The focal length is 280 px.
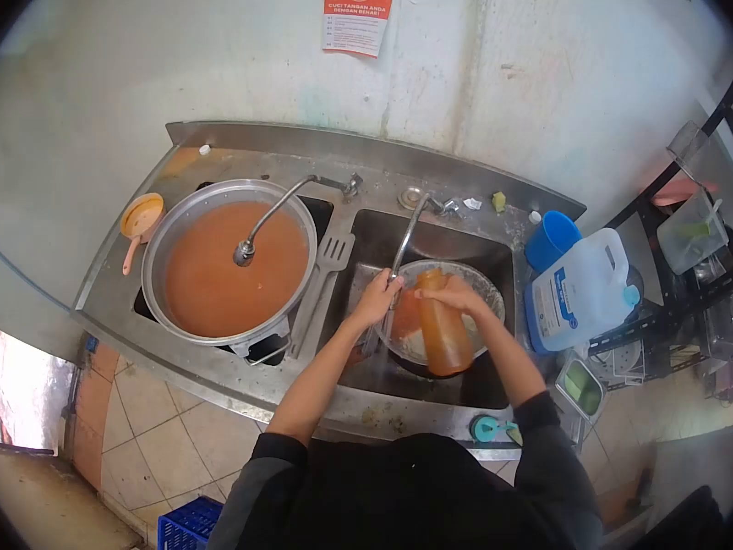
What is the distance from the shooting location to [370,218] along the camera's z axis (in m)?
0.803

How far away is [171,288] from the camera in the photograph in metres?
0.593

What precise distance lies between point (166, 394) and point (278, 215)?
1.145 meters

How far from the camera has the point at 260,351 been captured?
0.542 m

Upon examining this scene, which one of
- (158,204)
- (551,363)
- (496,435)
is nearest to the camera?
(496,435)

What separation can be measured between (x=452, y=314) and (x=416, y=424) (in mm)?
234

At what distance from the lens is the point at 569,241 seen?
0.592 metres

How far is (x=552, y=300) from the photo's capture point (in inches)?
20.32

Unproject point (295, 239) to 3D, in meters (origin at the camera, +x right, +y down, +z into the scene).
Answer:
(-0.173, -0.085, 0.667)

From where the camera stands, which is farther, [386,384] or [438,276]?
[386,384]

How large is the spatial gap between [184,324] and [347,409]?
0.438 meters

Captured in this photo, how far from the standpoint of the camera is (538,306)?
1.860ft

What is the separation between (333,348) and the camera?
421 mm

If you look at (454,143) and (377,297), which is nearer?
(377,297)

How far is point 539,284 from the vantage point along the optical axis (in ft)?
1.880

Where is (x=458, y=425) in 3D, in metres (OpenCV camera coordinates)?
(0.195, 0.317, 0.512)

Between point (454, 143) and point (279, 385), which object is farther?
point (454, 143)

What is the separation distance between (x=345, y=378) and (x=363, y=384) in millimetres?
56

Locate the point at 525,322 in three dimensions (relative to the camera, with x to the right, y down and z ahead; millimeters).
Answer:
(397, 118, 618)

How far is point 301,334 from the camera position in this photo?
56.5 centimetres

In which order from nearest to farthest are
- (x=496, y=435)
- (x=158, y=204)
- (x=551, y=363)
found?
(x=496, y=435)
(x=551, y=363)
(x=158, y=204)

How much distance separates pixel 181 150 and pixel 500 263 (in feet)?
3.844

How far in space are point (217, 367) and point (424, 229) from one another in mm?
764
